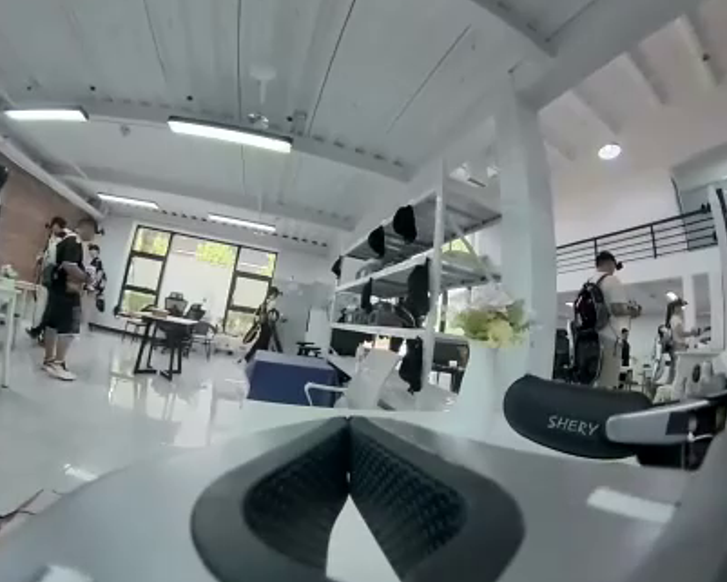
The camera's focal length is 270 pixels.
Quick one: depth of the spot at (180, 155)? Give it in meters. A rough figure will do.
~3.12 m
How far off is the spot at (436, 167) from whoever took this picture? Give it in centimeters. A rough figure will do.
~264 cm
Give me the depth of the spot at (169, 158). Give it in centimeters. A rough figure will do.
~319 cm
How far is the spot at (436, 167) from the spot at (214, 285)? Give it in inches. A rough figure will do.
~161 in
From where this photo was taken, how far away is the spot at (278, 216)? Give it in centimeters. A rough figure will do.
~458 cm
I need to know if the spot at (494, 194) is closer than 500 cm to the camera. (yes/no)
Yes
